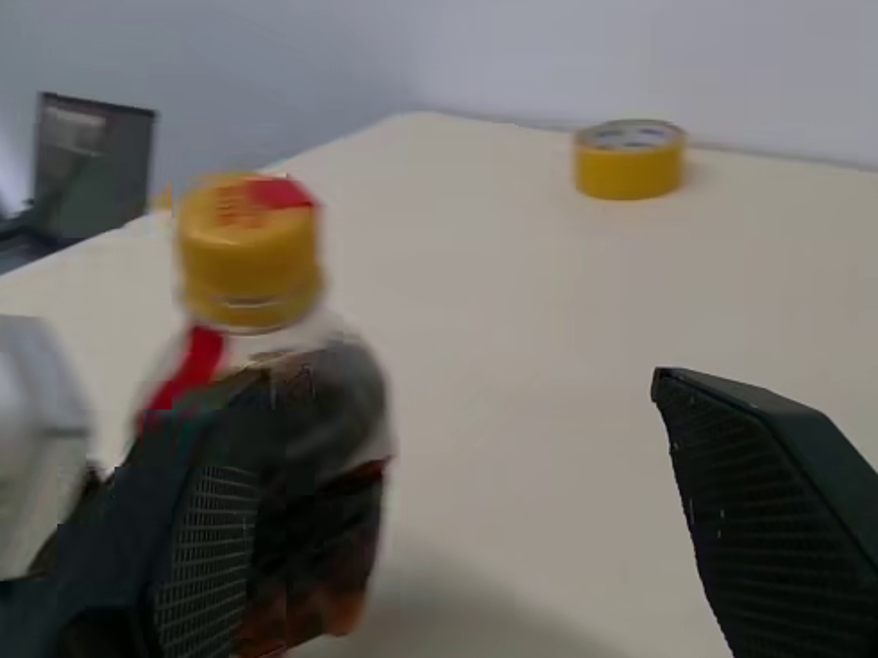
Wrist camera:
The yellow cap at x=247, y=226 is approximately 2.7 centimetres in width.
